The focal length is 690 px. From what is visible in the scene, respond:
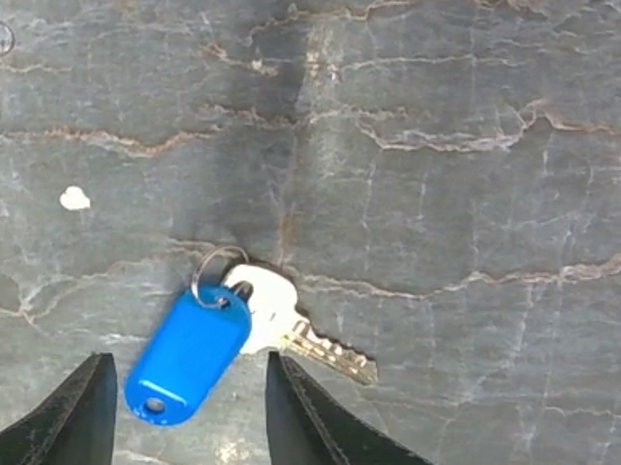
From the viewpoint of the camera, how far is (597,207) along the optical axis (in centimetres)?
18.6

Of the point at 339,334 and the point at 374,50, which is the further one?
the point at 339,334

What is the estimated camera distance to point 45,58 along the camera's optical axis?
0.503ft

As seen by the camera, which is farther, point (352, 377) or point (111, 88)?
point (352, 377)

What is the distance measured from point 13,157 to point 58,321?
1.81 inches

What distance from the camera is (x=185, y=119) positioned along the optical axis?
0.534 feet

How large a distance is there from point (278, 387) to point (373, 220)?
6.7cm

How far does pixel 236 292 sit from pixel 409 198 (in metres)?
0.05

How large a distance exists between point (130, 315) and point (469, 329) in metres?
0.09

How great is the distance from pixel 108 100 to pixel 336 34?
0.05 m

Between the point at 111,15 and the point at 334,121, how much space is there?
0.06 meters

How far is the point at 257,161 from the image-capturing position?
16.9cm

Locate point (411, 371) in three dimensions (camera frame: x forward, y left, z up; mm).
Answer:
(198, -28, -39)

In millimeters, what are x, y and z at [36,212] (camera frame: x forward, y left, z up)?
(166, 69, 5)

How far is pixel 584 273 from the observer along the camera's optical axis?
0.19m

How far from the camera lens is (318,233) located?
7.02 inches

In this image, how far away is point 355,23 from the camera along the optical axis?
6.33 inches

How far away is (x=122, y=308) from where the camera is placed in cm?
17.9

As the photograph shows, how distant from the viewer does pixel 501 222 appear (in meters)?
0.18

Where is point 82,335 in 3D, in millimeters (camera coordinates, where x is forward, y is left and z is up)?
(180, 62, -28)
